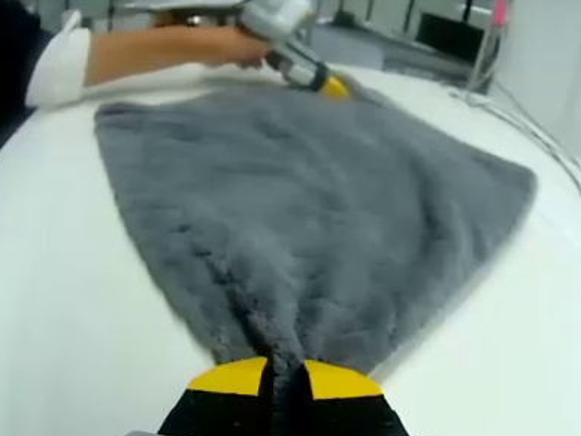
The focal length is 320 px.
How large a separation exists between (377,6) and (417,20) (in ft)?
2.667

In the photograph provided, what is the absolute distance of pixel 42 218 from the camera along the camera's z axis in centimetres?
15.9

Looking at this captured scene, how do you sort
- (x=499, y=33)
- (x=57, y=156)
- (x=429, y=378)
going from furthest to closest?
(x=499, y=33) → (x=57, y=156) → (x=429, y=378)

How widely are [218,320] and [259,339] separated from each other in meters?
0.019

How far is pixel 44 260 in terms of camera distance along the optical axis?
0.135 meters

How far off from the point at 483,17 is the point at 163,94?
12.887 feet

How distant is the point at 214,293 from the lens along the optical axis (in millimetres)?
129

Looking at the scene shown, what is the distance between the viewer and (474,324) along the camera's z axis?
0.492 ft

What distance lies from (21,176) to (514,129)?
0.867m

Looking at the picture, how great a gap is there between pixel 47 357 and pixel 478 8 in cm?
423.6

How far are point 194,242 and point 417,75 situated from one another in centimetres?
243.7

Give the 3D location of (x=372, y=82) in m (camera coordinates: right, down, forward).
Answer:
(0.167, -0.270, 0.582)

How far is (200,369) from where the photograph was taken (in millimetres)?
112

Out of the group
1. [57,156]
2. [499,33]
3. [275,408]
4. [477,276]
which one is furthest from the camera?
[499,33]

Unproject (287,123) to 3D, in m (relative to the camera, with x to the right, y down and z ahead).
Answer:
(-0.002, -0.079, 0.256)

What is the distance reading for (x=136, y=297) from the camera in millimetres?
132

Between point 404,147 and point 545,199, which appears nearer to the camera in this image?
point 404,147

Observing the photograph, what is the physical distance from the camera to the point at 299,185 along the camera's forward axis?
197 mm

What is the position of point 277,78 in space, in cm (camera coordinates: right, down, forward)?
(-2.0, -22.7, 48.2)

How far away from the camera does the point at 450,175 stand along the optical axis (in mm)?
224

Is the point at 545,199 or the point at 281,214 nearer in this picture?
the point at 281,214

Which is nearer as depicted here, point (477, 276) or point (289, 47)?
point (477, 276)

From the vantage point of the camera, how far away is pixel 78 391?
9.0cm
